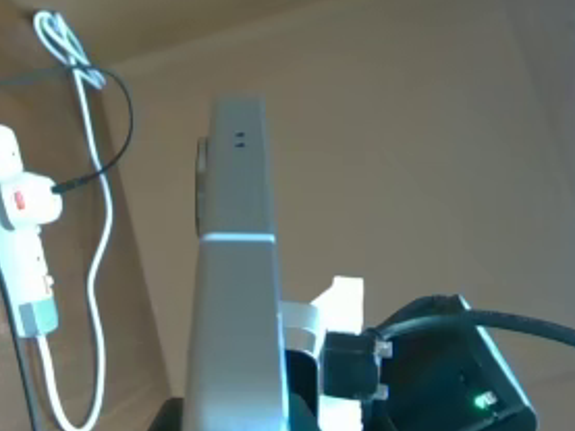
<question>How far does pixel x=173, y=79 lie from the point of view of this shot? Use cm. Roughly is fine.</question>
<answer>Approx. 104 centimetres.</answer>
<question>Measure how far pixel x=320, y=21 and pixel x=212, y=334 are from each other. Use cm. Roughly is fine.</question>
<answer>Approx. 100 centimetres.</answer>
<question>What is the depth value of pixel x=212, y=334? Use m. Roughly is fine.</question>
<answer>Approx. 0.08 metres.</answer>
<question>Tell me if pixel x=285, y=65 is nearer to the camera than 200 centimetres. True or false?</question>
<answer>True.</answer>
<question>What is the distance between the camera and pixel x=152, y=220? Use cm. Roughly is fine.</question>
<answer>Approx. 103 centimetres.</answer>
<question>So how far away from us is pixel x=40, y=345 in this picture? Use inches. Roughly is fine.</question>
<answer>Approx. 25 inches.</answer>
